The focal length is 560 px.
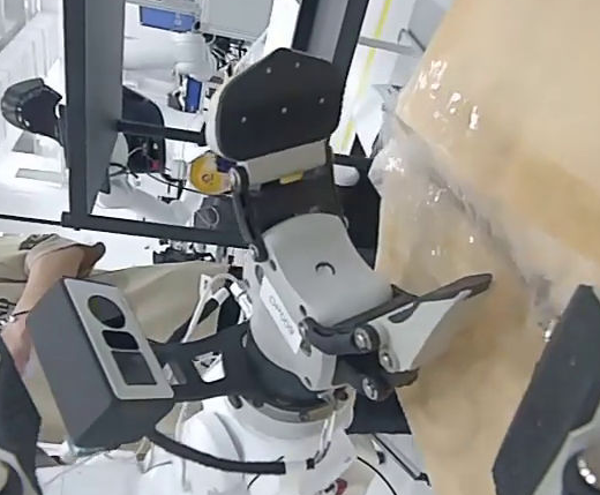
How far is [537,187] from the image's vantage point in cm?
19.4

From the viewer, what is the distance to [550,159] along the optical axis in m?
0.189

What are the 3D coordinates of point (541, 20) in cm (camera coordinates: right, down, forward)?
(8.9, -8.3, 20.5)

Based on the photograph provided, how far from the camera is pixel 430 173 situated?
0.279m

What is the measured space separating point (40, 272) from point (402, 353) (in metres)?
0.893

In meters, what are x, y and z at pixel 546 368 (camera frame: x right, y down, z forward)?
(0.042, 0.021, 0.094)

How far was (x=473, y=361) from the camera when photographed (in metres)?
0.230

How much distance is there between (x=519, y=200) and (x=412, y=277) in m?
0.101

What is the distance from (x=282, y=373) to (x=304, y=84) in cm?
13.6

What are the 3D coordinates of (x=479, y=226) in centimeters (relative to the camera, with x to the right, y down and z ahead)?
(7.3, -0.7, 23.1)

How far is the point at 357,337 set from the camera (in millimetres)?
211

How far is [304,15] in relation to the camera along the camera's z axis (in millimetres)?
897

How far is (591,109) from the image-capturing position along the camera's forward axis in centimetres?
17.4

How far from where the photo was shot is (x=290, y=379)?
0.275 m

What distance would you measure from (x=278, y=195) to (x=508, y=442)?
0.577ft

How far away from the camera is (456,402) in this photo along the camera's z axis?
0.238 m
